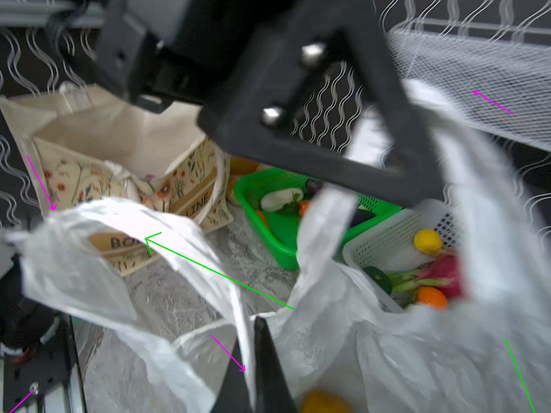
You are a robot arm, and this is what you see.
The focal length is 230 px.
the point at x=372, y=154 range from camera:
8.9 cm
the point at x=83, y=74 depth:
43.3 cm
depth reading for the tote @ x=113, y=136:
41.2 cm
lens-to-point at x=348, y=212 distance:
10.3 cm
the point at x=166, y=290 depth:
43.4 cm
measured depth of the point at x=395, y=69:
7.6 cm
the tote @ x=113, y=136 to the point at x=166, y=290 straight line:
29.6 cm
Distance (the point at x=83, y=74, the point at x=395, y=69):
60.2 cm
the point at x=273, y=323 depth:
16.9 cm
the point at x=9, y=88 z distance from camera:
36.8 cm
